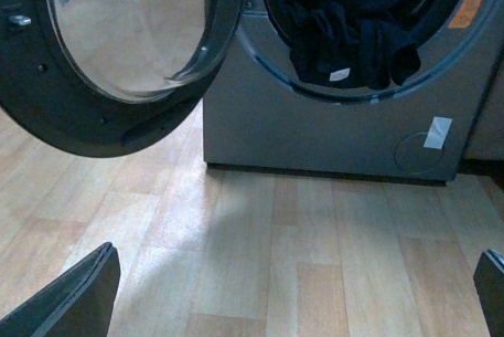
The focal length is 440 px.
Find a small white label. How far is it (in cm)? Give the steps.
Pixel: (439, 132)
Edge pixels: (432, 149), (443, 118)
Size in the image = sqrt((443 - 432)^2 + (149 - 118)^2) = 33 px
Real size: about 7.7 cm
Depth = focal length * real size / size in the image = 440 * 7.7 / 33 = 102.7 cm
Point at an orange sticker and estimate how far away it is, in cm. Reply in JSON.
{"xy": [470, 7], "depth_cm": 85.0}
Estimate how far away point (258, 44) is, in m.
0.94
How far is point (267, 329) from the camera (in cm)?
72.2
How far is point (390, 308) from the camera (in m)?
0.77
